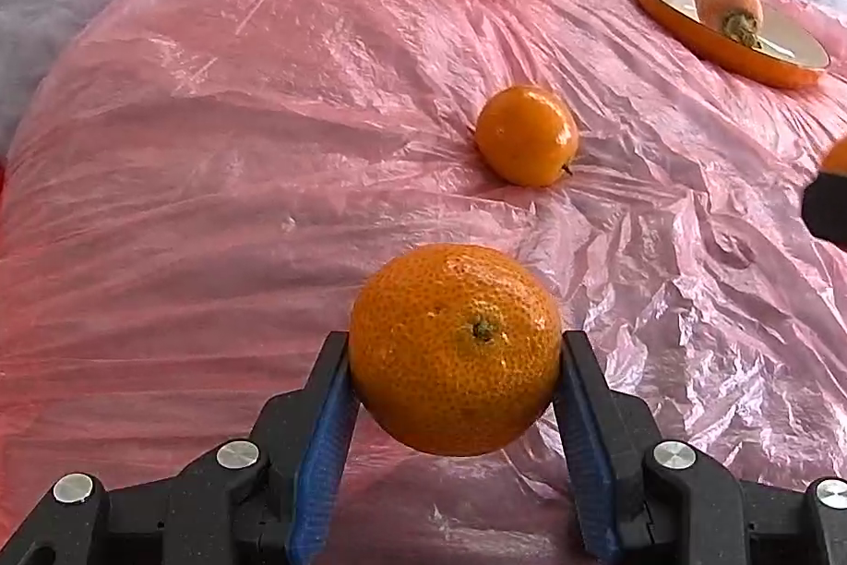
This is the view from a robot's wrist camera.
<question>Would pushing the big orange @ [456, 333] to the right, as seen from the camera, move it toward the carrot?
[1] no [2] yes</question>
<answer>2</answer>
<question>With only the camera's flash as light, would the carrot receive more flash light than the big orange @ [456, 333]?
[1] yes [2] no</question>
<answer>2</answer>
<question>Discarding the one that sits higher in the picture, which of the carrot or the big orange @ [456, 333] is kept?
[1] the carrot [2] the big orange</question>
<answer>2</answer>
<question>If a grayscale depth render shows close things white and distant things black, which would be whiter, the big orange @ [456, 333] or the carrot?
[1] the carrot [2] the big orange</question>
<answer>2</answer>
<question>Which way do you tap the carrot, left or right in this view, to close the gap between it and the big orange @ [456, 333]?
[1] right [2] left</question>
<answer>2</answer>
